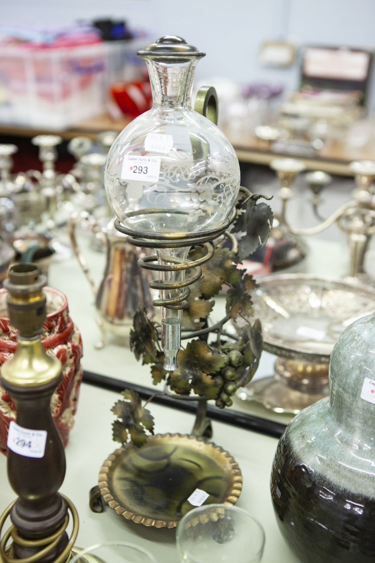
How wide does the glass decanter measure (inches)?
5.0

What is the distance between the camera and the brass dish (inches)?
39.0

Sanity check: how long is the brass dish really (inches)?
6.3

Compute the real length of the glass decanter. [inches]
12.5

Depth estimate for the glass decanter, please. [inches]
32.3

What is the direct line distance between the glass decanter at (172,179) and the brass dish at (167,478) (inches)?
14.2

